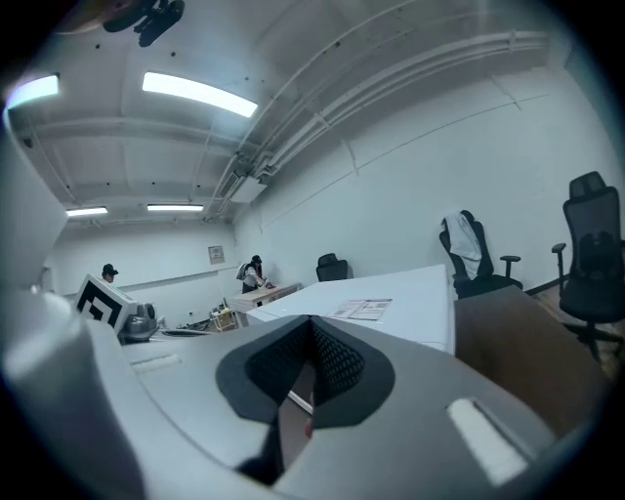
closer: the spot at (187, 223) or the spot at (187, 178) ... The spot at (187, 178)
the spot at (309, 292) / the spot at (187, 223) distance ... 496 centimeters
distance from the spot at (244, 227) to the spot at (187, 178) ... 201 centimeters
